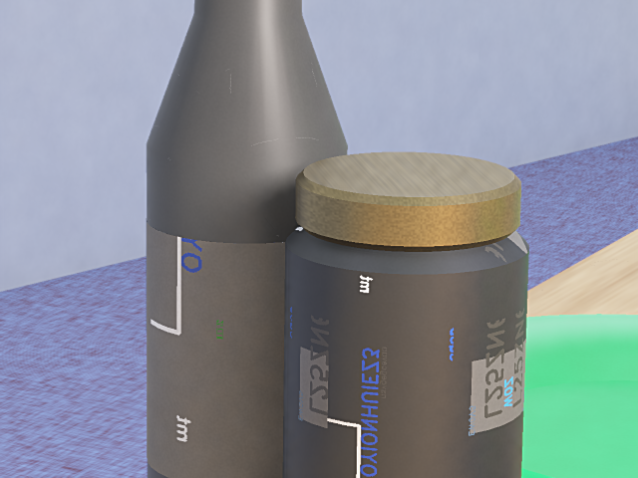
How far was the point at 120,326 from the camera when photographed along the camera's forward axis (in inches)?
143.84

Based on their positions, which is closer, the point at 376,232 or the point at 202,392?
the point at 376,232

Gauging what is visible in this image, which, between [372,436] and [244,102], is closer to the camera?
[372,436]

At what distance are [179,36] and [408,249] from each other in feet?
10.936

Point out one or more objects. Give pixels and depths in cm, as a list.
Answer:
- jar [405, 319]: 70.3 cm

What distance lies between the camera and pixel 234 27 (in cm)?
76.1

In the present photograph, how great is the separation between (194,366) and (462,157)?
3.99 inches

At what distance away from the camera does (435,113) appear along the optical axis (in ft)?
14.804

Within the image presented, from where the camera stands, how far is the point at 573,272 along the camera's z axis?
1196 millimetres

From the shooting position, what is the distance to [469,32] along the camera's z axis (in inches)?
178.92

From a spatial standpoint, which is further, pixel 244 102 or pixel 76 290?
pixel 76 290

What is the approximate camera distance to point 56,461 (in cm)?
308.3

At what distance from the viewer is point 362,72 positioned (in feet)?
14.269

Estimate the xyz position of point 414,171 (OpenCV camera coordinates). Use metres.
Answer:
(0.026, -0.019, 0.731)

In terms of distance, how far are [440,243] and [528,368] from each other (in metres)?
0.323

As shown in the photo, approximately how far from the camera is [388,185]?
0.713 m

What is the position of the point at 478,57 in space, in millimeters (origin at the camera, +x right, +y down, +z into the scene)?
(276, -316, 4575)

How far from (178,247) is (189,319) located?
2.1 cm
